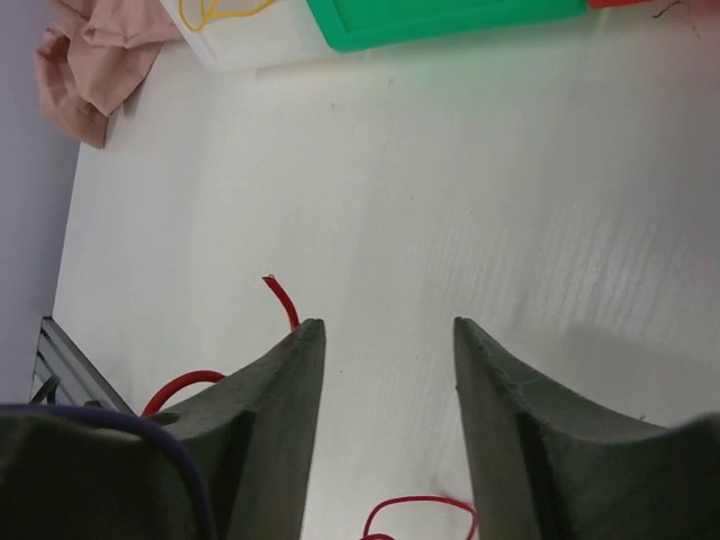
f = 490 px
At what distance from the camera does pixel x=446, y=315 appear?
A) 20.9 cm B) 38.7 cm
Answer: A
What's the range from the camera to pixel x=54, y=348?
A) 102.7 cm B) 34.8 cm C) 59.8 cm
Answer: C
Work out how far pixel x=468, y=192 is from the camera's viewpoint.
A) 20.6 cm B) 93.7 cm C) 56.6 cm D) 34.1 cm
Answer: A
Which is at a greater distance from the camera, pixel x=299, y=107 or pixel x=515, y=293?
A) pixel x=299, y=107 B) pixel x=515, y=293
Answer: A
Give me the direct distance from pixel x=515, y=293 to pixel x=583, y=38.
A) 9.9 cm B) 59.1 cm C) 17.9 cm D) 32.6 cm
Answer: A
